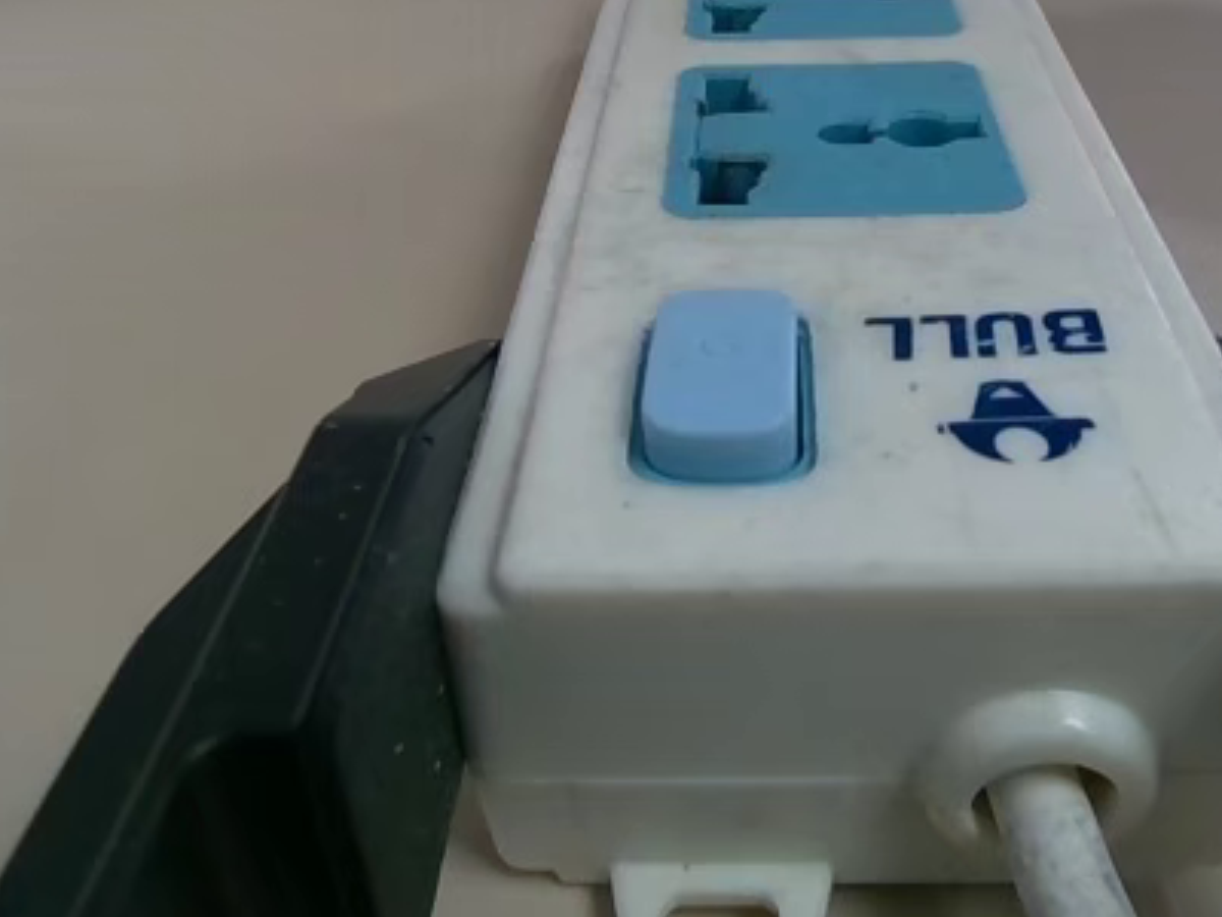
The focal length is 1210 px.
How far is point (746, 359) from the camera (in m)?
0.087
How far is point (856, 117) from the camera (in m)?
0.127
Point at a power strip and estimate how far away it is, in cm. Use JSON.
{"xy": [875, 505], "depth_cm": 8.0}
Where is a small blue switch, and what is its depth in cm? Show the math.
Position in the image: (719, 405)
Edge pixels: (640, 386), (798, 386)
Size in the image = 798 - 640 = 158 px
Real size ≈ 1.1 cm
Distance = focal length × real size / size in the image = 1210 × 1.1 / 158 = 8.4 cm
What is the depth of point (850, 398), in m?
0.089
